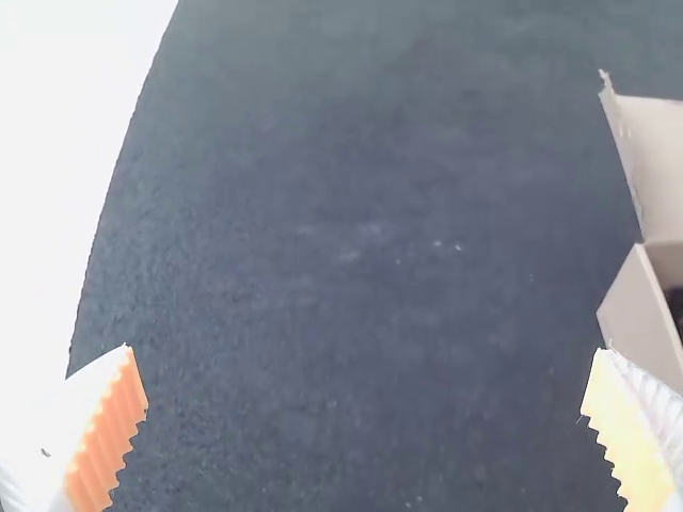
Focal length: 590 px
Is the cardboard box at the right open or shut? It's open.
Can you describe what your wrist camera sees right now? I see a mostly bare, dark surface with a few pale specks and smudges, and a bright white area along the left side. A cardboard box is partly in view at the right edge. My two gripper fingers, with ridged pads, show at the bottom corners.
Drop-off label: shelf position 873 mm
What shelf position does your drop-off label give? The label gives a shelf position of 873 mm.
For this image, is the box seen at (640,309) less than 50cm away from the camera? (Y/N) Y
